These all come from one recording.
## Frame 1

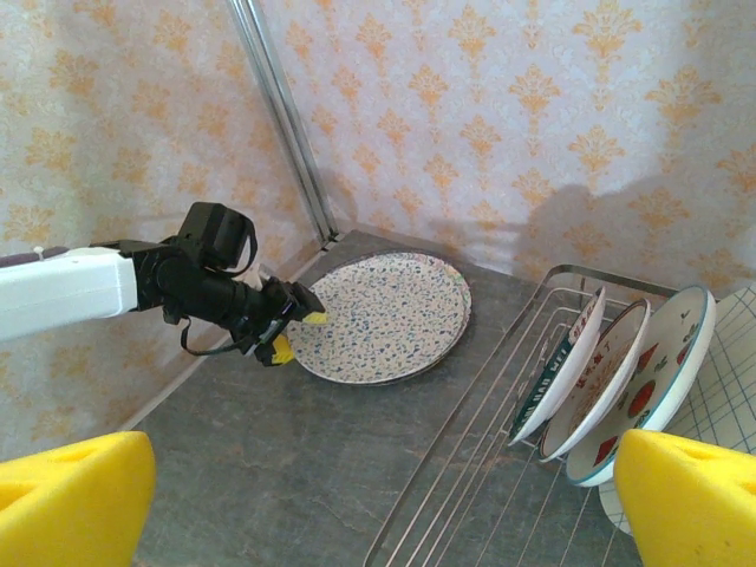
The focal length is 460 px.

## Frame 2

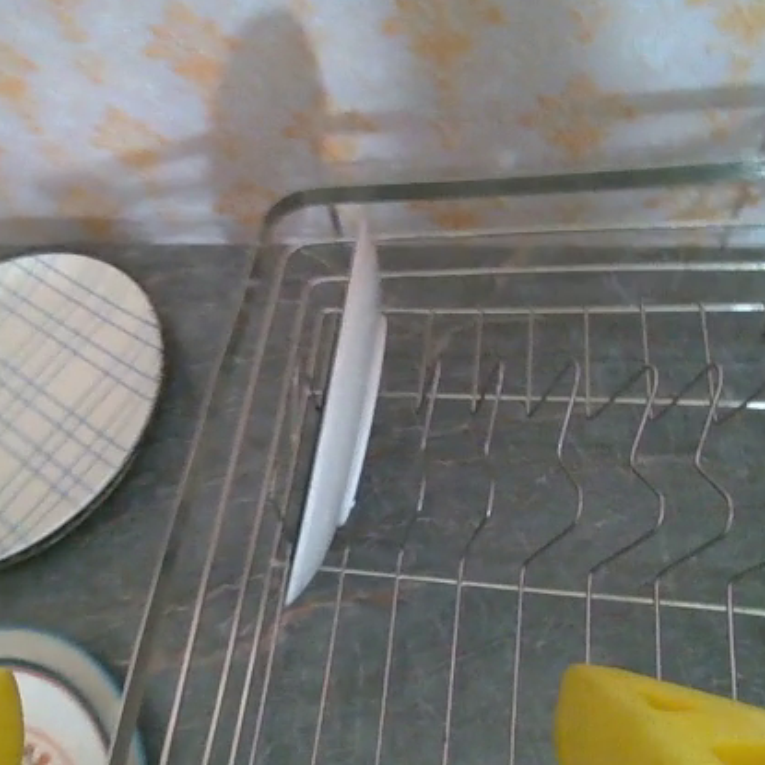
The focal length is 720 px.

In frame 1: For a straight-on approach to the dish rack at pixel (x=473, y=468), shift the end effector ten centimetres right and thirty-three centimetres down.
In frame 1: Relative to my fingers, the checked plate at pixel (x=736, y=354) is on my right.
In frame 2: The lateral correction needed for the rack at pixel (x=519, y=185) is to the right.
